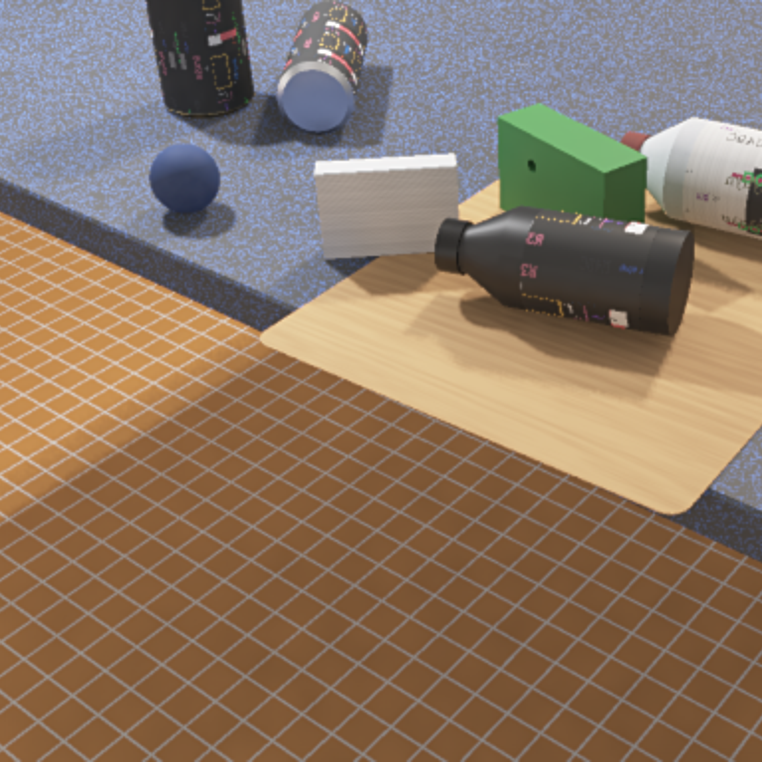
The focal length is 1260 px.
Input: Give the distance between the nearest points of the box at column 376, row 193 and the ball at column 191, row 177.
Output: around 83 mm
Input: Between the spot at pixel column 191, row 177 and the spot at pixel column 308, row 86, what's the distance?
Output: around 135 mm
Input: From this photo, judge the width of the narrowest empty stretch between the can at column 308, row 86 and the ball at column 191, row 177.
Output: around 94 mm
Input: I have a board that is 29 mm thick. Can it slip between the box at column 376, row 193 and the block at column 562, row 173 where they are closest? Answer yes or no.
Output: yes
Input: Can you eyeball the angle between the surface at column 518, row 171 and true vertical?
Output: around 1 degree
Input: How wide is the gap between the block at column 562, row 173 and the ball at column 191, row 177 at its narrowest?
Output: around 173 mm
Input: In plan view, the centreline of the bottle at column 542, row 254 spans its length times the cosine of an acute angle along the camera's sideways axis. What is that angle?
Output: around 25 degrees
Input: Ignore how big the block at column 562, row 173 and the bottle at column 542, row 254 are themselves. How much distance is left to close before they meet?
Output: around 20 mm
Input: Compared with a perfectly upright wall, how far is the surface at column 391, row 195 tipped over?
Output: around 0 degrees
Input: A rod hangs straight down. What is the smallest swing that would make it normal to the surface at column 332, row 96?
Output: around 90 degrees
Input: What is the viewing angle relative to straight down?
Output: around 55 degrees
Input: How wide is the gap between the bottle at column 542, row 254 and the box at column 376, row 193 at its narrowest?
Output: around 27 mm
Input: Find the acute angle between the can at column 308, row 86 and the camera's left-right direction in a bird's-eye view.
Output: around 86 degrees
